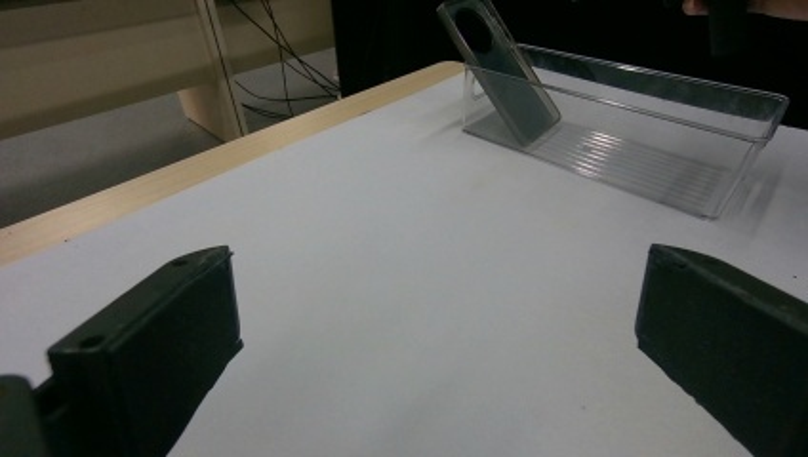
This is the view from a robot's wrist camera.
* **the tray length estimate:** 0.246 m.
